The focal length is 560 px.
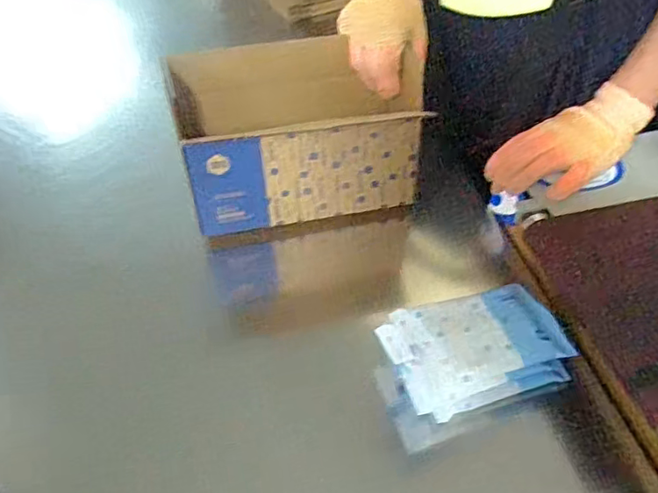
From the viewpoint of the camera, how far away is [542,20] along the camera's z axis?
22.78 inches

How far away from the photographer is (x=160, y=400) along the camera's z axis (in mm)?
1515

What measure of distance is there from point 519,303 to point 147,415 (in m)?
1.24

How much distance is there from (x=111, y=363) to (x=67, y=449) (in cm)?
24.1

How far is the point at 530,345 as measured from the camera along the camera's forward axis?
0.46m

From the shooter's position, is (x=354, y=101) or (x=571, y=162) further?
(x=354, y=101)

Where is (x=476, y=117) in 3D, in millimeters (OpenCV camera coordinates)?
(168, -147, 637)

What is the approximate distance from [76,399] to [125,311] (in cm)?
26.4

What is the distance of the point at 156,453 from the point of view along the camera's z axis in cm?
141.6

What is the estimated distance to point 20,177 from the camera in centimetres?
136.9

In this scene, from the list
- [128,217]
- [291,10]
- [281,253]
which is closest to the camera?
[281,253]

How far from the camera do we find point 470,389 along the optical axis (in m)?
0.46

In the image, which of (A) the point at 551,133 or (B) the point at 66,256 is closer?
(A) the point at 551,133

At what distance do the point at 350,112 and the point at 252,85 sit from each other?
11.1 cm

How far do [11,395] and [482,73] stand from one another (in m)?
1.37

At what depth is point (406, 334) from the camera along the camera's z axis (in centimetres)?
47.9

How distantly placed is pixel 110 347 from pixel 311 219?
1103mm

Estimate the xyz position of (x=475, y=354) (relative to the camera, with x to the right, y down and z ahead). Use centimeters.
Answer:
(11.9, 8.8, 45.6)

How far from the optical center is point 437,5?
62.4 centimetres

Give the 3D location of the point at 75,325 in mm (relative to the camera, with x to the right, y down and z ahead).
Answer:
(-667, 206, 1474)

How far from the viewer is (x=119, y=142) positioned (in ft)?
5.18

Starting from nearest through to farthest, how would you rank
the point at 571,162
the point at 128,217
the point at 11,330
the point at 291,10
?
the point at 571,162 < the point at 291,10 < the point at 11,330 < the point at 128,217

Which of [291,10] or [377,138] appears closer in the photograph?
[377,138]
